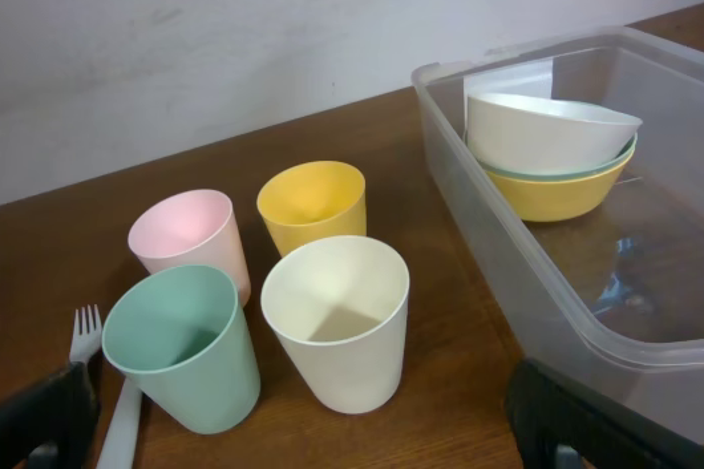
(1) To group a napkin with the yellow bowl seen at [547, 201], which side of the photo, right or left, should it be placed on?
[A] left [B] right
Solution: B
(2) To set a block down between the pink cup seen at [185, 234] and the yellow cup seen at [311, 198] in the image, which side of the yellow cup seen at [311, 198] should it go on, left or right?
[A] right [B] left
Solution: B
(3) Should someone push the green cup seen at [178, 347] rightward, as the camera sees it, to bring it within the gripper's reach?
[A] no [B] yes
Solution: B
